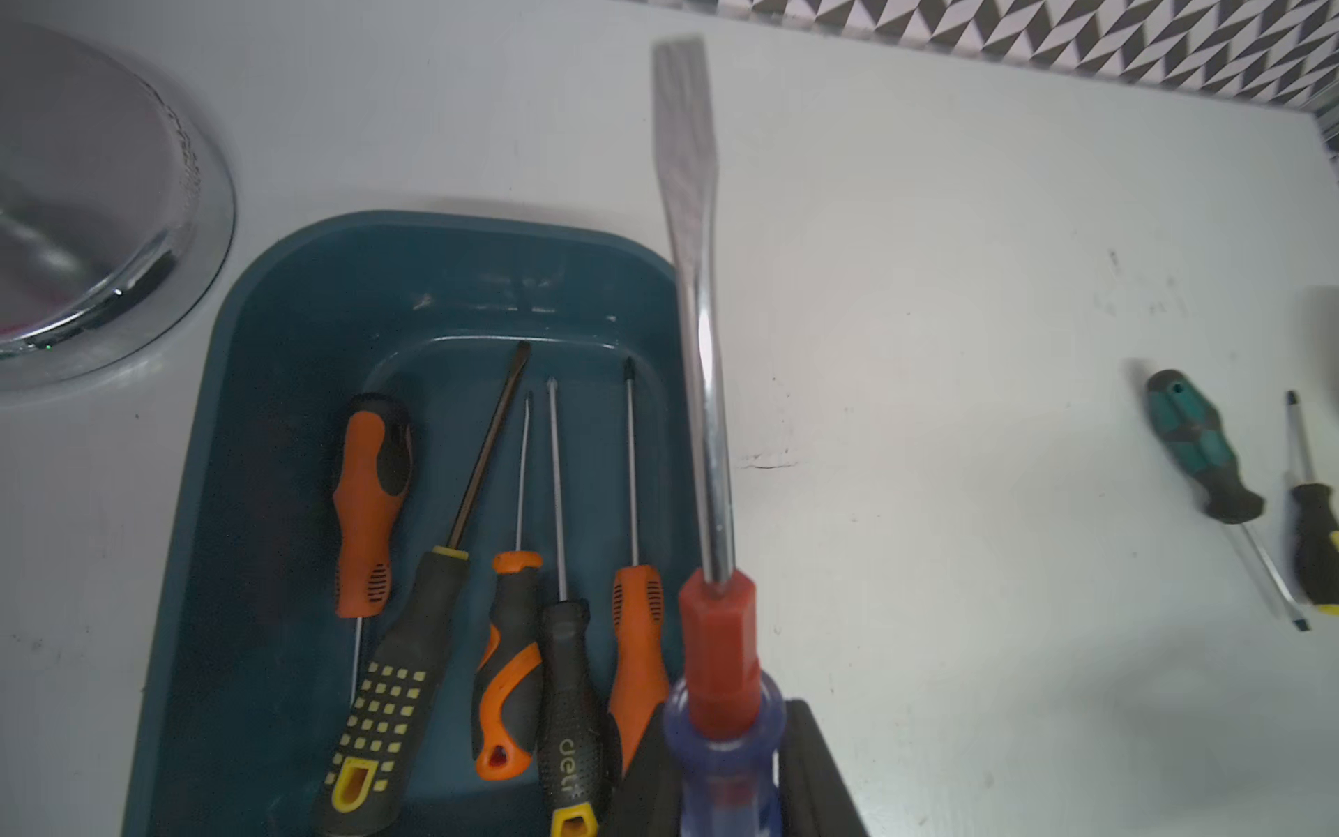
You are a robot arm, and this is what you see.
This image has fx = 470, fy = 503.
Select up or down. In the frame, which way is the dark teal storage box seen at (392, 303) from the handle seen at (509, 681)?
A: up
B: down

A

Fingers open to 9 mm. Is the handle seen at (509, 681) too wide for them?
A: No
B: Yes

B

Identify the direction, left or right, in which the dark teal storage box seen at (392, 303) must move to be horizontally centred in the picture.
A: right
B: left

A

